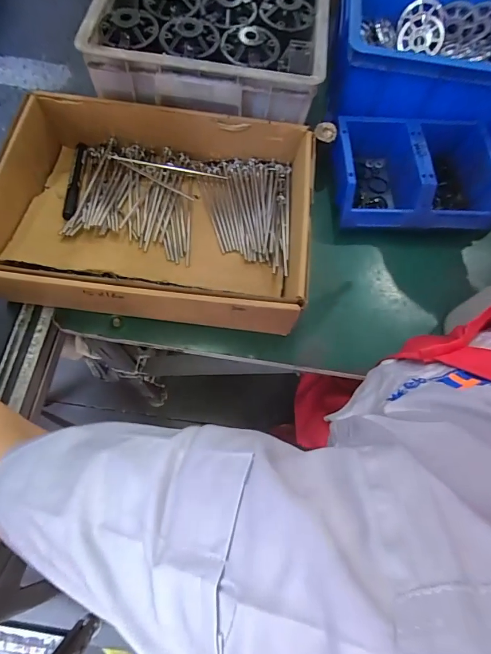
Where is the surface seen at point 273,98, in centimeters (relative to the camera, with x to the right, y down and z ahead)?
(3.4, -28.8, 45.5)

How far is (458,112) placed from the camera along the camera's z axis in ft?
1.70

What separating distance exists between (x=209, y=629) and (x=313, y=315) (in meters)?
0.39

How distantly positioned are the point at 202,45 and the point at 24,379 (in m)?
0.45

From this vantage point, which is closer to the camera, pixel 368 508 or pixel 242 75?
pixel 368 508

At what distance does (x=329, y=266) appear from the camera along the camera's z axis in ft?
1.72

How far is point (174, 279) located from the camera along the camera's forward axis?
43.8cm

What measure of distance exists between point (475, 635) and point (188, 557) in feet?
0.30

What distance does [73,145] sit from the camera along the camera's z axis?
1.707ft

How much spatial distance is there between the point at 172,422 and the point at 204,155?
2.691 feet

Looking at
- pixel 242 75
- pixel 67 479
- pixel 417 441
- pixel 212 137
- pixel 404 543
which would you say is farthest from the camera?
pixel 212 137

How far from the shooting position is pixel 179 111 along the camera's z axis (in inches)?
18.28

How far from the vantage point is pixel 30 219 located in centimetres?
46.6

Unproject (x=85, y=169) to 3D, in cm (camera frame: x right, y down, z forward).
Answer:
(-22.5, -22.1, 50.0)

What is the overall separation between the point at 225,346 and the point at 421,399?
297 millimetres

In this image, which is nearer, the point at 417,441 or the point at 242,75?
the point at 417,441

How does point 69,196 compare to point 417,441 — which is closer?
point 417,441

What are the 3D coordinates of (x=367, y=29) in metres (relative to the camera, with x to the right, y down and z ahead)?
(0.209, -0.514, 0.625)

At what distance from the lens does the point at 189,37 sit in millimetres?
418

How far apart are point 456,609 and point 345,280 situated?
0.45m

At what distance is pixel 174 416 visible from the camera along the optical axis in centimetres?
112.8

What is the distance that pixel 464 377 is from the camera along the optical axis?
21.8 cm

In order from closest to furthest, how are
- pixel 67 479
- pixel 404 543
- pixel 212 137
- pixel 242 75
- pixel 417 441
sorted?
pixel 404 543 < pixel 417 441 < pixel 67 479 < pixel 242 75 < pixel 212 137
